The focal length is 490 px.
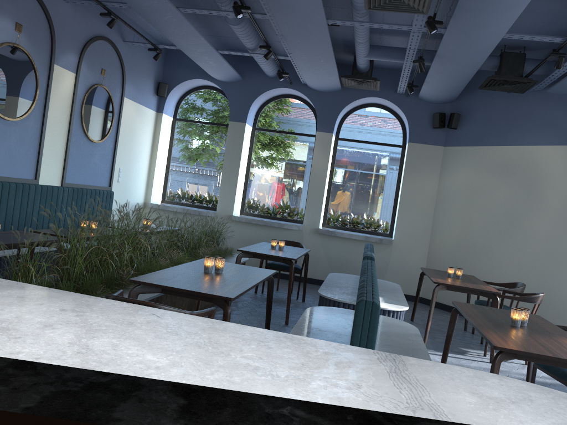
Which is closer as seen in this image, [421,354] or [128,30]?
[421,354]

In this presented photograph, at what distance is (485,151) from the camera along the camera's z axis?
25.1 ft

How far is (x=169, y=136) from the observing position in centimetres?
962

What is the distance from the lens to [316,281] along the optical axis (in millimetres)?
8644

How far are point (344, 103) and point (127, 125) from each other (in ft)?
12.2

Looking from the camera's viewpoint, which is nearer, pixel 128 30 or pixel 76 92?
pixel 76 92

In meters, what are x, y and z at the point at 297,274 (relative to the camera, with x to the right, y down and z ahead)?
(0.25, 1.11, 8.72)

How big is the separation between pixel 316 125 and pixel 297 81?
2.84 feet

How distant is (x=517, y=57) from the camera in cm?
656

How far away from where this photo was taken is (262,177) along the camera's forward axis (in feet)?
30.7

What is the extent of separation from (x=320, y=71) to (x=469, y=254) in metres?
3.66

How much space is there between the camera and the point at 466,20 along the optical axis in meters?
4.83

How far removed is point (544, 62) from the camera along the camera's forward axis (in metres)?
5.86

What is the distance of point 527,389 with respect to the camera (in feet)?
3.12

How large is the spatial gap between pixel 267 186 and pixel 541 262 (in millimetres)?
4791

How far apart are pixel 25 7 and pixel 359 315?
5.33 m

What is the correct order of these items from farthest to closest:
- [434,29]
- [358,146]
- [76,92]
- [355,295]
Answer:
[358,146] → [76,92] → [355,295] → [434,29]

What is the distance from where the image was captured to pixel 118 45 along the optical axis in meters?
7.55

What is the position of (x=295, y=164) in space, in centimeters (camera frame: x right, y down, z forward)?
(23, -91, 923)

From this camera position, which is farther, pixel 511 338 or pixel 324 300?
pixel 324 300

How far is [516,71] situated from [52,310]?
693cm

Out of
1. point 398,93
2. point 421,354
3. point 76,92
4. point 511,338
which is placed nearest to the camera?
point 511,338

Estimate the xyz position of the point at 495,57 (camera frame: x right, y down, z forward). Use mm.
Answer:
(2886, -2111, 6673)
